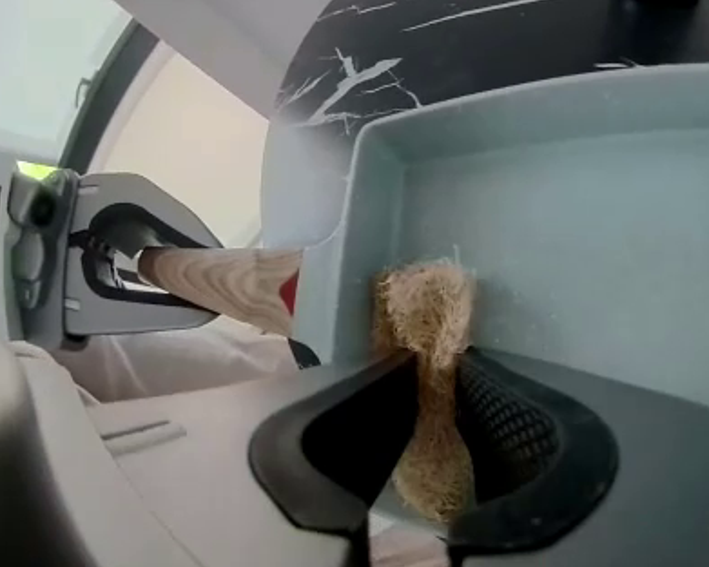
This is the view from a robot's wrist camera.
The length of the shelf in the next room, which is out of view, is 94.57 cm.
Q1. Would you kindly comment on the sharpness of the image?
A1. Slightly soft and hazy.

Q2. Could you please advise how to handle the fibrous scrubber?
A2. Grip it firmly around its narrow middle so it doesn't slip while scrubbing.

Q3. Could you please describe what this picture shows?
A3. A gripper holds a tan, fibrous scrubber inside a pale blue-green pan with a wooden handle, which another gripper is holding near a black marble-patterned surface.

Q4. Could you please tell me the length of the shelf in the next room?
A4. 94.57 cm

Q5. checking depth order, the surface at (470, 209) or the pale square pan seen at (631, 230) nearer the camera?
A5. The pale square pan seen at (631, 230).

